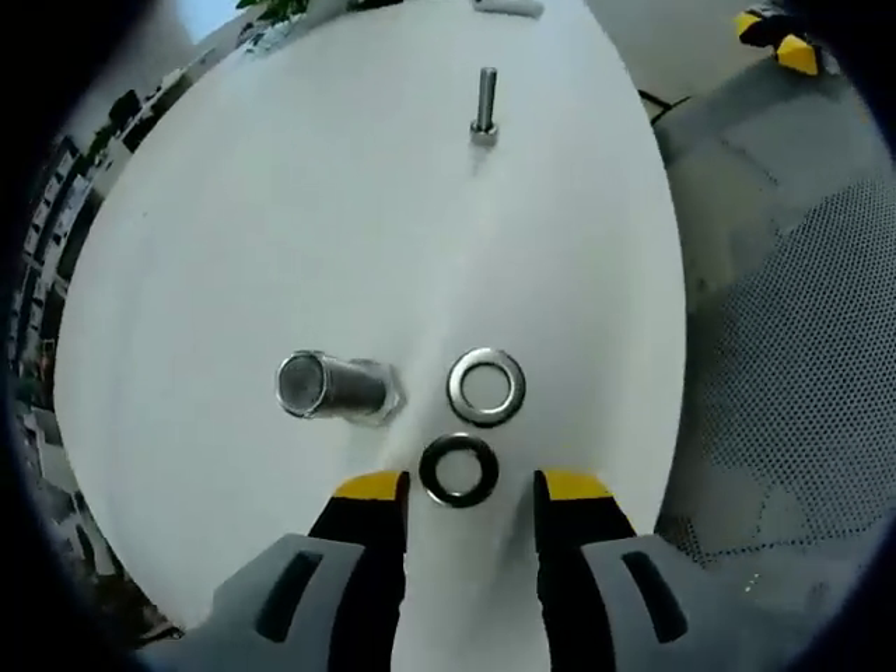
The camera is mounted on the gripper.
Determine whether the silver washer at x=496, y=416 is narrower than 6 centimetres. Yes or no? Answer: Yes
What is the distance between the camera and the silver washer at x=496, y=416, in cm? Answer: 13.6 centimetres
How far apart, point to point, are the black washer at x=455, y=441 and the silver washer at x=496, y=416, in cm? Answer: 2.3 centimetres
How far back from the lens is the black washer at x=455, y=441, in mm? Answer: 134 millimetres
